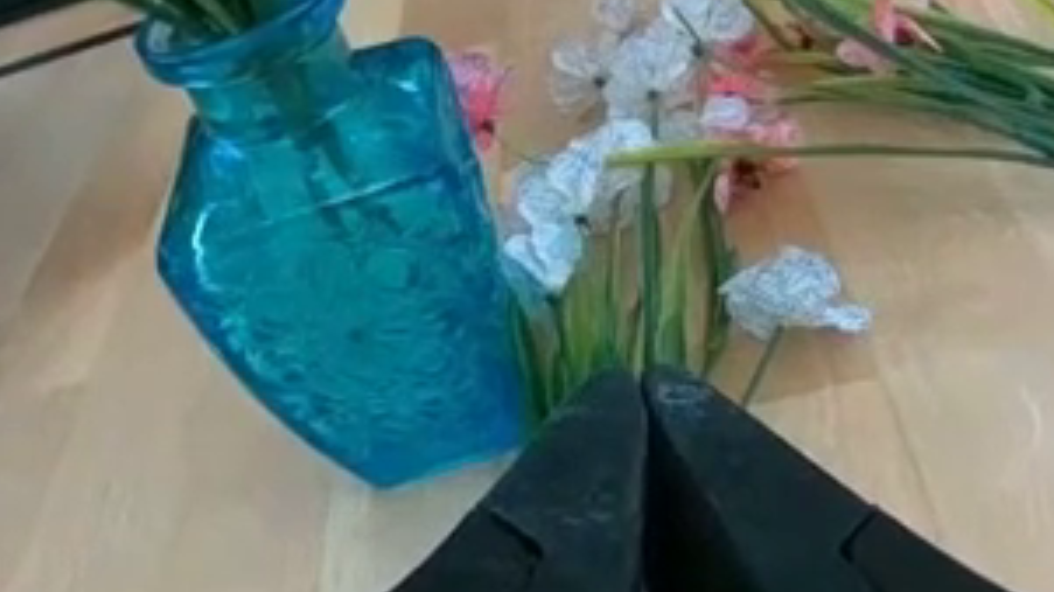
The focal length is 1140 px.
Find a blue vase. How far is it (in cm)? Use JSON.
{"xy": [330, 232], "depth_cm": 24.5}
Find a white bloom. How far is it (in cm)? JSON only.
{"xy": [782, 292], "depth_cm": 28.4}
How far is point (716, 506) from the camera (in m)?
0.076
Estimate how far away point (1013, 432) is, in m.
0.248
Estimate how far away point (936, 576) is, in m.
0.065
